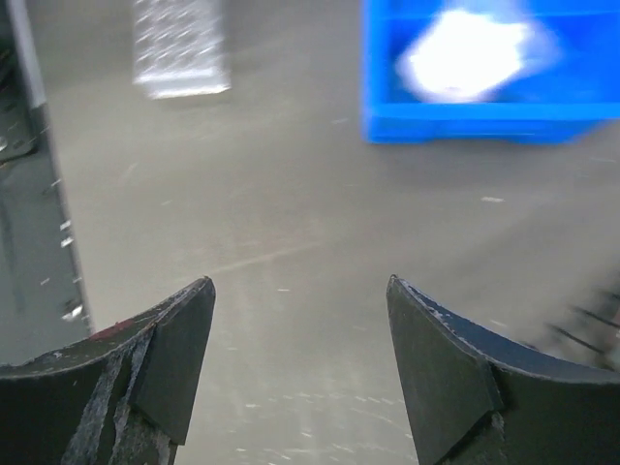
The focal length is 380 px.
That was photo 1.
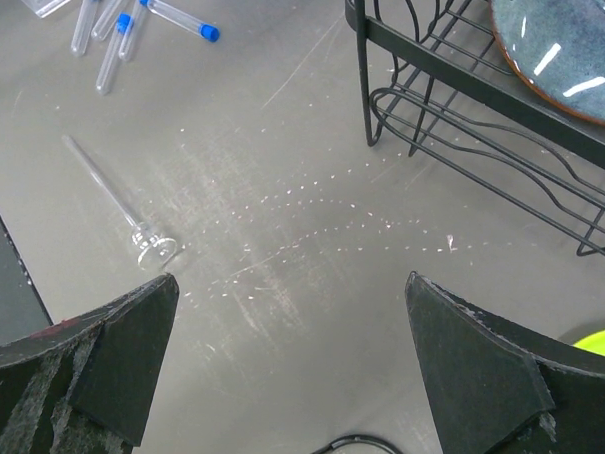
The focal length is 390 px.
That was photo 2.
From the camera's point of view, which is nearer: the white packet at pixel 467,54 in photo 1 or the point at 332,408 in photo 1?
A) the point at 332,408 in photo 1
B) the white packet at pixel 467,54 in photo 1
B)
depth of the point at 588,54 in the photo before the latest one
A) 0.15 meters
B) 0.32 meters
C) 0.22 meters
B)
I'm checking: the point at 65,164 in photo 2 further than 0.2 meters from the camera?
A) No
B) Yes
B)
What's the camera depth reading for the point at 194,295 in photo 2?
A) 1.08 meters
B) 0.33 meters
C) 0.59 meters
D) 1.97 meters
B)
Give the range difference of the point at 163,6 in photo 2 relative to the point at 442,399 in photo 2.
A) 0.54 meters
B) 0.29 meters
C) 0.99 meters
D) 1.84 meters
B)
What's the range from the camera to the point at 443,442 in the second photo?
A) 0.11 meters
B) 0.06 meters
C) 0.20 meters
A)
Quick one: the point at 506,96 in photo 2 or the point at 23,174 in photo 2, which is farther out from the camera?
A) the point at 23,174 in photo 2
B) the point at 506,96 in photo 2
A)
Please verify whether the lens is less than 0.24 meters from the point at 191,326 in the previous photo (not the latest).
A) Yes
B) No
A)
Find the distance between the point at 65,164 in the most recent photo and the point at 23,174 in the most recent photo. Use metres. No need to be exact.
0.05 meters
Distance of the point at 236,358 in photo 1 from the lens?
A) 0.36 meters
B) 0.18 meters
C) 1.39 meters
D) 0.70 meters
A)
